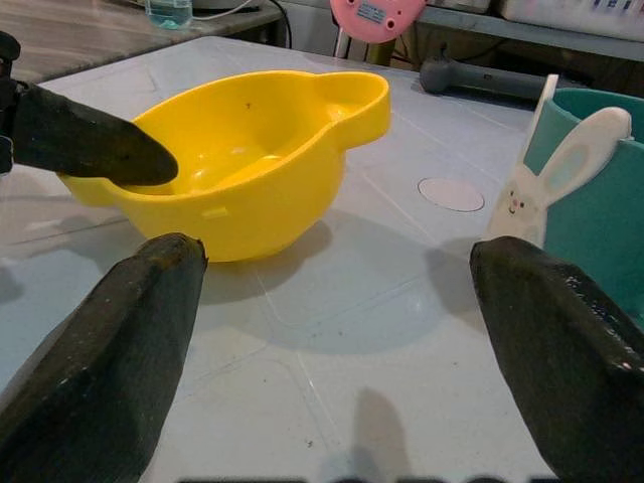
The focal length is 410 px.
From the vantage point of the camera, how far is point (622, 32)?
1.620 feet

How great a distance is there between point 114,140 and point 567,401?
0.17 meters

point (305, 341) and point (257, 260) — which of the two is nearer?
point (305, 341)

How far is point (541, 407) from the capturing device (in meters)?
0.07

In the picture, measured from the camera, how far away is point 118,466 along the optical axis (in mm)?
62

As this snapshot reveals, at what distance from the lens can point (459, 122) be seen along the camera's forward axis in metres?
0.42

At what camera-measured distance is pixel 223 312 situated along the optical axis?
0.17 meters

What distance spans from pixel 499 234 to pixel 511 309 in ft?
0.36

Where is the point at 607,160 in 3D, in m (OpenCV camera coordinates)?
(0.093, -0.024, 0.129)

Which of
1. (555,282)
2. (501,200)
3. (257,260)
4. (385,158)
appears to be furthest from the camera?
(385,158)

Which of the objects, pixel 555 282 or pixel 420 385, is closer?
pixel 555 282

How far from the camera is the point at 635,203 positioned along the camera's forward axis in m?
0.13

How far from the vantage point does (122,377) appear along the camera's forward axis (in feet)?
0.20

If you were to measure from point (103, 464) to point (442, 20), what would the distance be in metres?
0.61

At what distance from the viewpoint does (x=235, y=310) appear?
174 mm

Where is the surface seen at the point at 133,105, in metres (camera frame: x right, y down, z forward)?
(-0.162, -0.114, 0.352)

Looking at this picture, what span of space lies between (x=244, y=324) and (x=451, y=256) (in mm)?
121

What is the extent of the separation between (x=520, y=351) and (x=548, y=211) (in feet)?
0.30

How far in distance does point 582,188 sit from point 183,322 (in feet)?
0.44

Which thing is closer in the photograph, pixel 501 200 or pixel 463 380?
pixel 463 380

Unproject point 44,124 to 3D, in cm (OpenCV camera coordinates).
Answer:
(-10.2, -4.1, 14.9)

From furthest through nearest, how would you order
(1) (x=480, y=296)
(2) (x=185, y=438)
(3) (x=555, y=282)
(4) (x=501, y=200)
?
(4) (x=501, y=200) → (2) (x=185, y=438) → (1) (x=480, y=296) → (3) (x=555, y=282)

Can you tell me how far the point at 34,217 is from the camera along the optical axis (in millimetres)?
210
